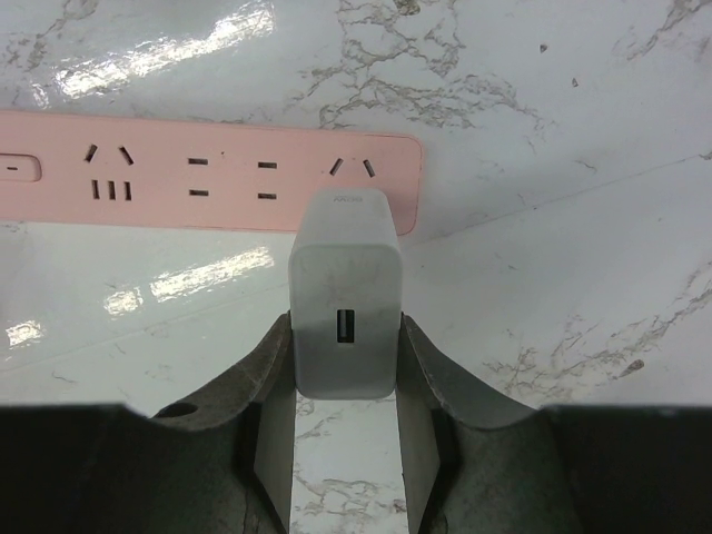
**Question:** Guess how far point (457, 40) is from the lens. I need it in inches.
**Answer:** 8 in

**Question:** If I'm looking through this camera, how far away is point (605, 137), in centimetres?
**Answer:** 21 cm

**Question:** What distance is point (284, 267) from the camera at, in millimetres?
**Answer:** 220 mm

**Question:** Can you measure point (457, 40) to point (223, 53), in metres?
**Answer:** 0.10 m

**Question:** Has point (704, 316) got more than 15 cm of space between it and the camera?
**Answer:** yes

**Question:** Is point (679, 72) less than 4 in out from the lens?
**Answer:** no

